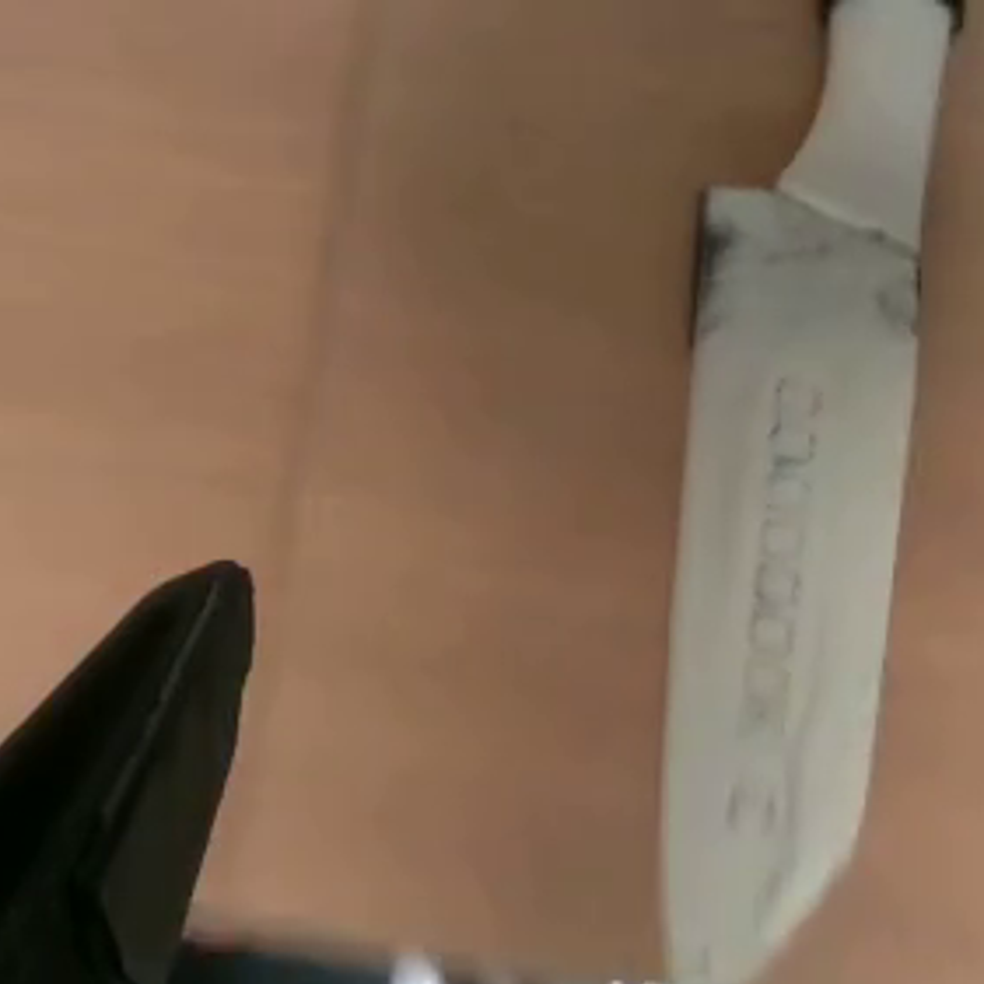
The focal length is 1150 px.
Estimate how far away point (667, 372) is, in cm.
24.9
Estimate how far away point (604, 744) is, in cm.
25.1
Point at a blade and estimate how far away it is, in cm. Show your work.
Location: (786, 667)
Endpoints: (685, 480), (901, 504)
Span in pixels = √((901 - 685)² + (504 - 480)²) = 217 px
True span ≈ 4.5 cm
Distance = focal length × true span / span in pixels = 1150 × 4.5 / 217 = 23.8 cm
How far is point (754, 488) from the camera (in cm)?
23.9
